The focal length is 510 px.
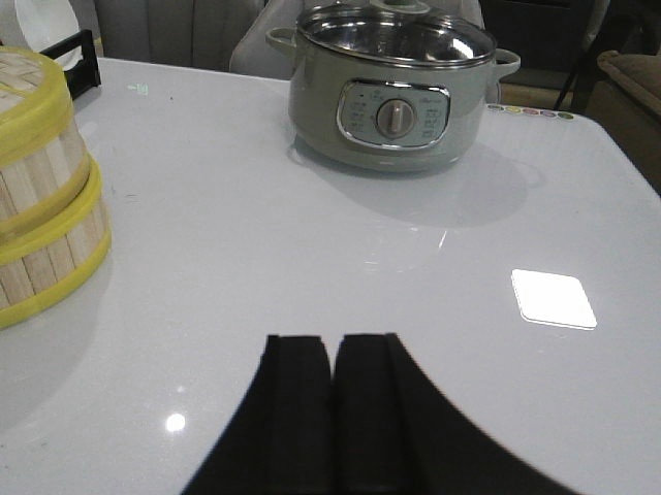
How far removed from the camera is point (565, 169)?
675 mm

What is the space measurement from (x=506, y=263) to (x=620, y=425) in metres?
0.175

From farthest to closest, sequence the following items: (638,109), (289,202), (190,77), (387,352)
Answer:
(638,109), (190,77), (289,202), (387,352)

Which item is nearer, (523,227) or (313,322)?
(313,322)

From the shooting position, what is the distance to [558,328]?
42.7cm

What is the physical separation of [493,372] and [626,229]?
30.2 cm

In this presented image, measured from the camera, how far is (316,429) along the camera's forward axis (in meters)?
0.089

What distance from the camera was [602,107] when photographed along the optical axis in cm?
149.3

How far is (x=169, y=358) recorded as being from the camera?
370 millimetres

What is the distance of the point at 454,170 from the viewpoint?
643 millimetres

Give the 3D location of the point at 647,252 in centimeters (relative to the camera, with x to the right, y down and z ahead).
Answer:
(33.5, 1.7, 53.7)

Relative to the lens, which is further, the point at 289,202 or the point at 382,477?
the point at 289,202

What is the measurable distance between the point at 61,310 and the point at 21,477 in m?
0.135

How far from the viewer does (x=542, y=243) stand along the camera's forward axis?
0.528m

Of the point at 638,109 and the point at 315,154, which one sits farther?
the point at 638,109

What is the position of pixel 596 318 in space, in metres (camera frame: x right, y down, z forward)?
(0.233, 0.072, 0.444)

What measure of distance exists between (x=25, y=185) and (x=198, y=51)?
1.198 metres

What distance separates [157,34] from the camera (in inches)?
57.10

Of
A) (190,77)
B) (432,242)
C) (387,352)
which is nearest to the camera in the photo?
(387,352)

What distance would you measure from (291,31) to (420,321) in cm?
40.6

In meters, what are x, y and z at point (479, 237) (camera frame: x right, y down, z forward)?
(0.158, 0.002, 0.527)

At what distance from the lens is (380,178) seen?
2.000 feet
